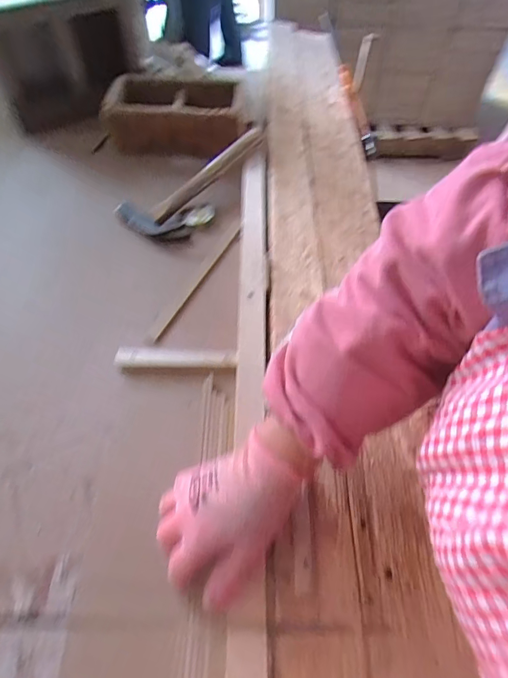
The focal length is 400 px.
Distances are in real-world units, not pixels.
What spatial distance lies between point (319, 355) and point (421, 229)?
4.47 inches

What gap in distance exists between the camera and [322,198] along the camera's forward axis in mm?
650

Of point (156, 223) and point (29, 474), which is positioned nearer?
point (29, 474)

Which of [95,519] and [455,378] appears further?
[95,519]

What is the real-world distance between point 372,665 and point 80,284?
533 millimetres

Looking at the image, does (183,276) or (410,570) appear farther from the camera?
(183,276)

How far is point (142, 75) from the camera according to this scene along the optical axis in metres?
0.75

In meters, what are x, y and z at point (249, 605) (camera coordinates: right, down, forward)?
(-0.004, 0.215, 0.326)

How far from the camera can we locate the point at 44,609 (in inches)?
14.30

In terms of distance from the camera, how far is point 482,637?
0.20 meters

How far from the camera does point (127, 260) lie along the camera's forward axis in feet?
1.93

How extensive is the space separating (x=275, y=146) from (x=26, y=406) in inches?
22.15

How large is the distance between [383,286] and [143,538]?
0.33 m

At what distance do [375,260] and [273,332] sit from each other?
0.21m

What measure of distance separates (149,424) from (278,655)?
25.0 cm

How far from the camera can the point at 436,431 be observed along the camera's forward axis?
266mm

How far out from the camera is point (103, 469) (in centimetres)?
43.2

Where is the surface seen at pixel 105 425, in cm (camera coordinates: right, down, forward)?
(-16.9, 9.8, 45.5)

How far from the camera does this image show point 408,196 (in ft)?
7.46

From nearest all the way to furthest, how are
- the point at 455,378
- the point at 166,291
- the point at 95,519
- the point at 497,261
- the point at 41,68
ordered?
the point at 497,261
the point at 455,378
the point at 95,519
the point at 166,291
the point at 41,68

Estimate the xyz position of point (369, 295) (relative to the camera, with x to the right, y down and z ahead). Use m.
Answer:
(0.084, -0.032, 0.293)

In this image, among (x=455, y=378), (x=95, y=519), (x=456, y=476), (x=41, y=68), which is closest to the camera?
(x=456, y=476)

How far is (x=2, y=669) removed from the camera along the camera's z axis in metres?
0.34
